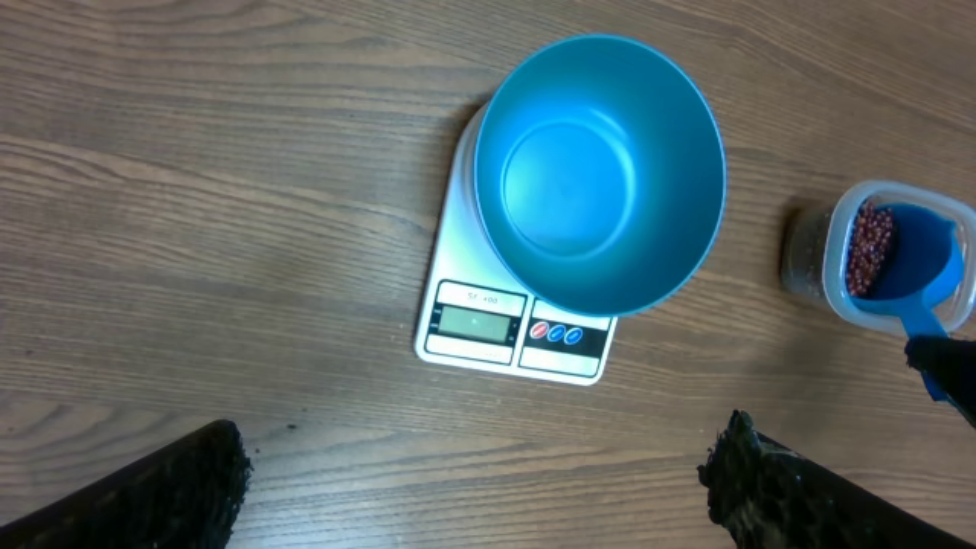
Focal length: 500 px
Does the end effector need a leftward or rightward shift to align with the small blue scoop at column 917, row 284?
right
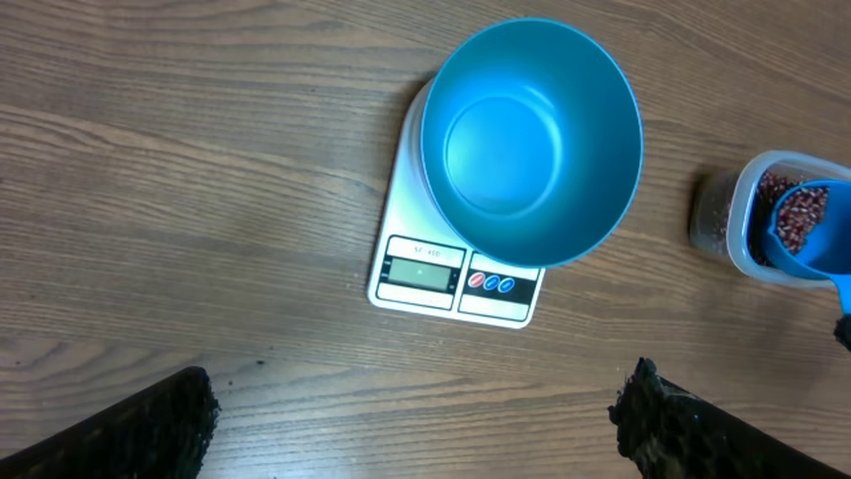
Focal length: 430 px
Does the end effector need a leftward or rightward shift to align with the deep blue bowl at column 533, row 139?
right
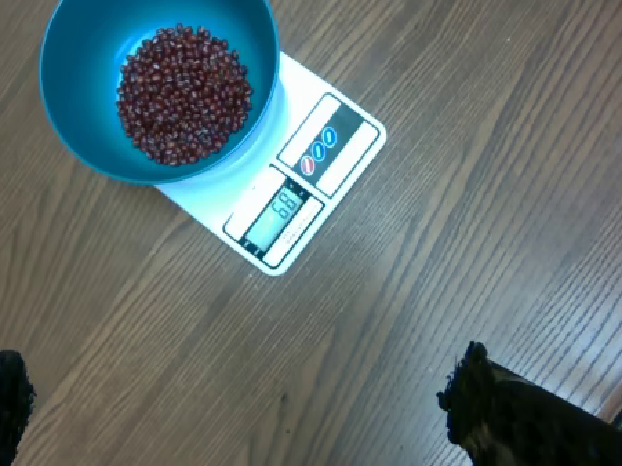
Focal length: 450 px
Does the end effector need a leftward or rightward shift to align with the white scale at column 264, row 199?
right
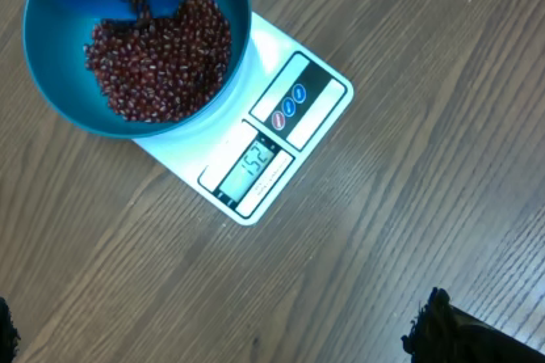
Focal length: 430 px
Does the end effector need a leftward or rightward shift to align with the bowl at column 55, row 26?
left
